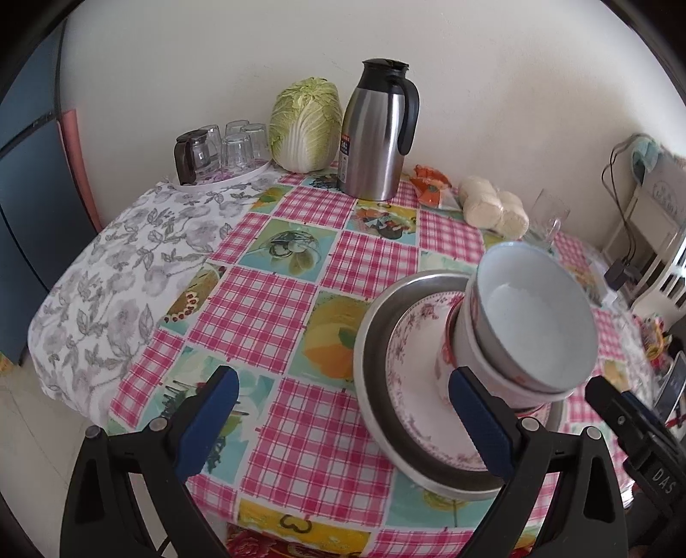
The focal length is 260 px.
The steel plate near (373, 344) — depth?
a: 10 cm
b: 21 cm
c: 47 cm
b
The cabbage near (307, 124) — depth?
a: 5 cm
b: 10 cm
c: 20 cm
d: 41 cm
d
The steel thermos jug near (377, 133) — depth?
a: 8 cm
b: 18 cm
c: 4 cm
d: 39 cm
d
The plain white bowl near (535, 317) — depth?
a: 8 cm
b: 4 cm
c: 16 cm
c
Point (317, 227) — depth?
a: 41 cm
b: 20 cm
a
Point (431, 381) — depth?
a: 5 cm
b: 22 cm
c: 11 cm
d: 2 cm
b
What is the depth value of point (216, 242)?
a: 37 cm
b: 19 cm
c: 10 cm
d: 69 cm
a
